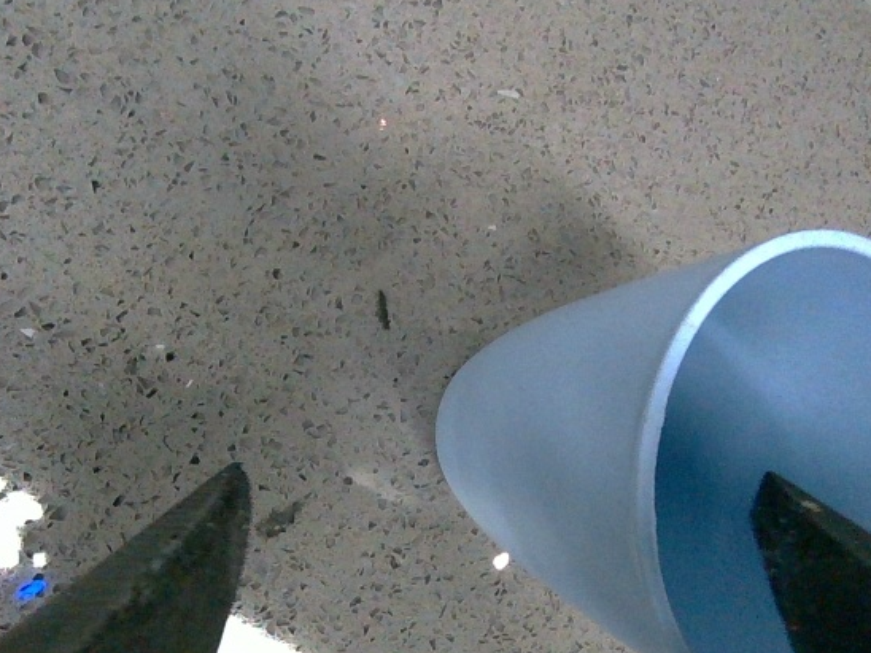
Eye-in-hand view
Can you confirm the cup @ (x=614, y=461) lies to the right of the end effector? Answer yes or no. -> yes
